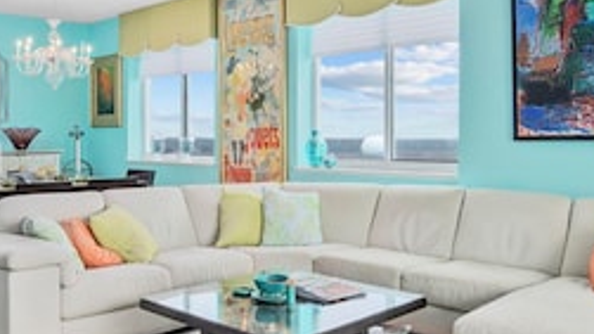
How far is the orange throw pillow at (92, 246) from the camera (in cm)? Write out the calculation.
Edges: (63, 220), (108, 267)
Physical span ≈ 35.7 cm
Apparent span = √((108 − 63)² + (267 − 220)²) = 65 px
Focal length ≈ 650 px
Depth = focal length × physical span / apparent span = 650 × 35.7 / 65 = 357.0 cm
